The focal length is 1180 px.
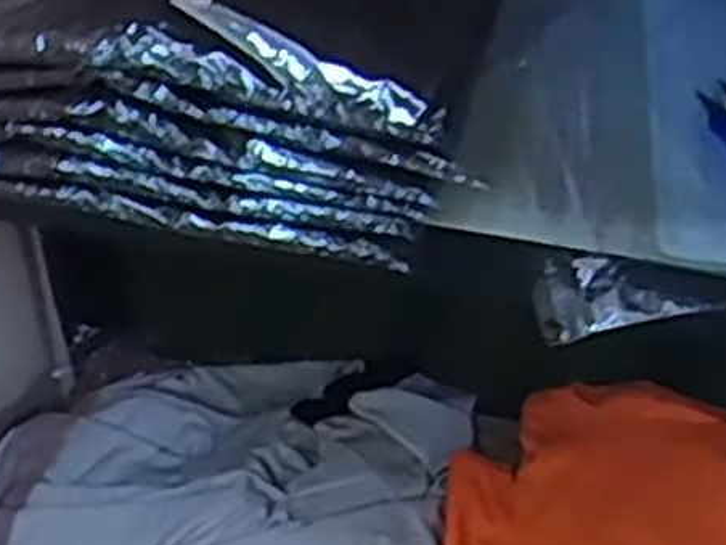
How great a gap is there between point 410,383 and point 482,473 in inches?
6.93

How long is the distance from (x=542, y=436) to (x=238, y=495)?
0.25 metres

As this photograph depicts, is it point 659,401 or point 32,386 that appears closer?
point 659,401

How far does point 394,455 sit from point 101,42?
23.34 inches

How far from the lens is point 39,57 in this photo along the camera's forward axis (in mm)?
438

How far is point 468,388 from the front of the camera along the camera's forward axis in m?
1.08

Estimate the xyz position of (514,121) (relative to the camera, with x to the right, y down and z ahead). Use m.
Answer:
(0.065, -0.065, 0.512)

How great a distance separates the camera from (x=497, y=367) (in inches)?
41.77

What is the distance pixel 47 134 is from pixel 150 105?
0.166 feet

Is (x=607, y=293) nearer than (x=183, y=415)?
Yes

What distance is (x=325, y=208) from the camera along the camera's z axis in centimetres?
46.0

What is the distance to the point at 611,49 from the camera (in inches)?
22.86

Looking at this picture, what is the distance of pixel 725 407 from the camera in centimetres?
90.8

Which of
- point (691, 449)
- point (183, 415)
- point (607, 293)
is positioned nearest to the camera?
point (607, 293)

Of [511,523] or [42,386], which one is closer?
[511,523]

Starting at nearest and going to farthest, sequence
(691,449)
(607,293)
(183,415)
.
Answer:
1. (607,293)
2. (691,449)
3. (183,415)

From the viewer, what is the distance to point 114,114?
452 mm

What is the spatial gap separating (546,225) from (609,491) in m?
0.44

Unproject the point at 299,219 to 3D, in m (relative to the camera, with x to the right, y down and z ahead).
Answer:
(-0.025, -0.021, 0.466)

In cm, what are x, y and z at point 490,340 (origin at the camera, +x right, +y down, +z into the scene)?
(11.2, 6.0, 104.2)

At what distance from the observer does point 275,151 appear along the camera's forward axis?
446 mm

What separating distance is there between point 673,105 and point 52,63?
0.885ft

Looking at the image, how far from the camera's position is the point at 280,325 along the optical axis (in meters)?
1.06
